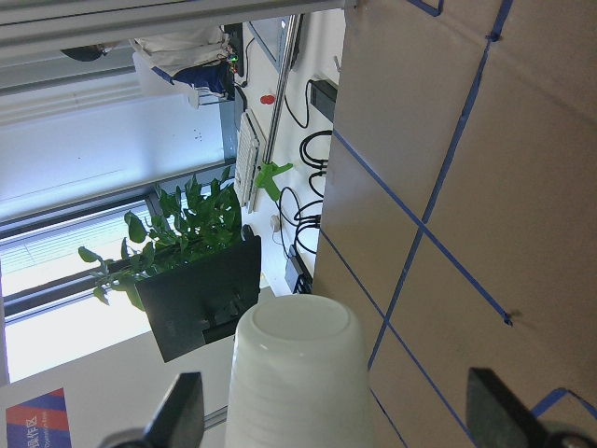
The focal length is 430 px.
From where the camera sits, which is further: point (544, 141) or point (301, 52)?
point (301, 52)

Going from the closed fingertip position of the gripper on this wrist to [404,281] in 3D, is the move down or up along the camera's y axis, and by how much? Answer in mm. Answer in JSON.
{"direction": "down", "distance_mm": 30}

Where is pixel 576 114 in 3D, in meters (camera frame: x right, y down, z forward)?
(0.223, -0.089, 0.348)

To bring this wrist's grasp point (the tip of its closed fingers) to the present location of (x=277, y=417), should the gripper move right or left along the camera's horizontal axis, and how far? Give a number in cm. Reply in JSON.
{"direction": "left", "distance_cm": 2.1}

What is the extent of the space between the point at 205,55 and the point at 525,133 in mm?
1328

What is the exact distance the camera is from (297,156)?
3.526 ft

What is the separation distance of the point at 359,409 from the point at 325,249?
721mm

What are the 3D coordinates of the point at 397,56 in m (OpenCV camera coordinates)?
(0.116, -0.200, 0.518)

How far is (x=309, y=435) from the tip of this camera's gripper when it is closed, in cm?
2.6

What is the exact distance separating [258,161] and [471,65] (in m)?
0.94

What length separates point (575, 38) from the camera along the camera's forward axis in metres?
0.33

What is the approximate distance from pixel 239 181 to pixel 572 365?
1223 mm

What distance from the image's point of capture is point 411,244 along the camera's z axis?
24.12 inches

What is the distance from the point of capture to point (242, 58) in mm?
1201

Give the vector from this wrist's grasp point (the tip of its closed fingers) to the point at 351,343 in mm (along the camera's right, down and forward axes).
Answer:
(9, -9, 17)

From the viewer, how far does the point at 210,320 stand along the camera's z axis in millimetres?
1242

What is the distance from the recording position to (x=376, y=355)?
2.734 ft

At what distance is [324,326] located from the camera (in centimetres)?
18.3

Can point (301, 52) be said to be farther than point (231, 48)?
No

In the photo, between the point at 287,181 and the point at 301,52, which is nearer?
the point at 301,52

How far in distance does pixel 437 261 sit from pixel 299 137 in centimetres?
54.6

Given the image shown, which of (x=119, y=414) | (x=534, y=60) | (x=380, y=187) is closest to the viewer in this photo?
(x=534, y=60)

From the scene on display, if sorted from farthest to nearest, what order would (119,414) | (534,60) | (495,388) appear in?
(119,414), (534,60), (495,388)

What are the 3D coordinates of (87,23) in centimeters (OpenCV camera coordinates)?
(-20.6, -19.3, 41.7)

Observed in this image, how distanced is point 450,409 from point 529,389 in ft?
0.63

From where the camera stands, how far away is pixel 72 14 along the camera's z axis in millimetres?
406

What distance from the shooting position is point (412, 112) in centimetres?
52.5
